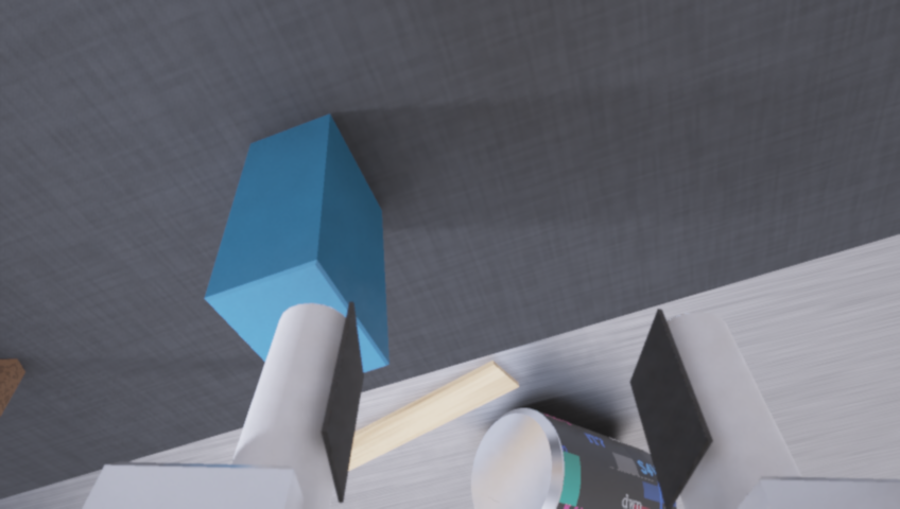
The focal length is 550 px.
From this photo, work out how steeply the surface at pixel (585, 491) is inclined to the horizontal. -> About 56°
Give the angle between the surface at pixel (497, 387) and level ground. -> About 0°
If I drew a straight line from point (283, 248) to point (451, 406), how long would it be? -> About 20.4 cm
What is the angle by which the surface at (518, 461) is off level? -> About 90°
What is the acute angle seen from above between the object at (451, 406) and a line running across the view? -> About 35°
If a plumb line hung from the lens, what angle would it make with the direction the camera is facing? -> About 42°
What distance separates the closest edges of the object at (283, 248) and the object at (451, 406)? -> About 12.0 cm
